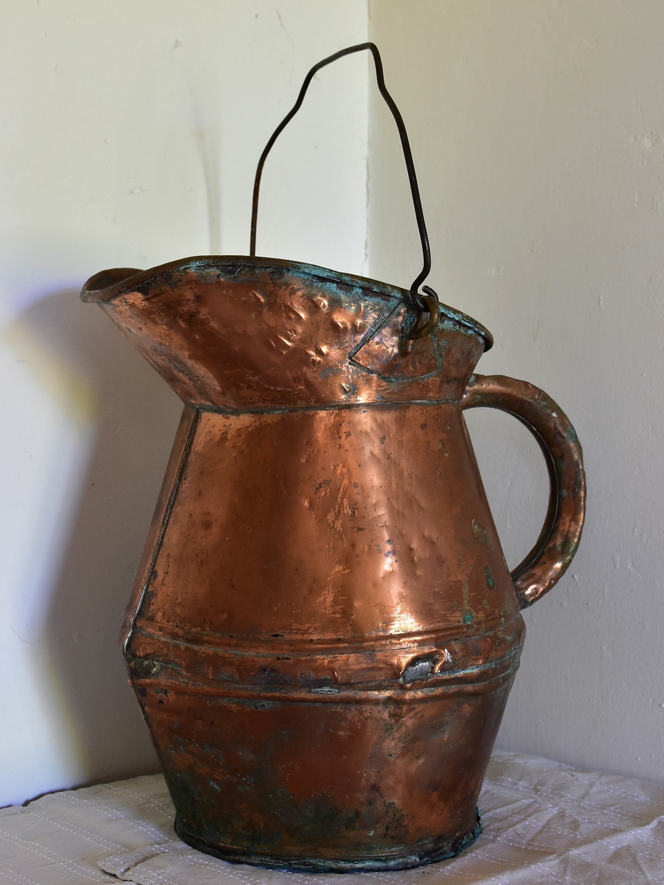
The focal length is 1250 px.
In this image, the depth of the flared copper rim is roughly 0.736 m.
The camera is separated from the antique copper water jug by 0.750 m.
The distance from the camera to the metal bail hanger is 0.772 m.
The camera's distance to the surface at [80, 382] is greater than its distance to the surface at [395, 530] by 0.164 m.
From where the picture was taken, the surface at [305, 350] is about 0.759 m away.
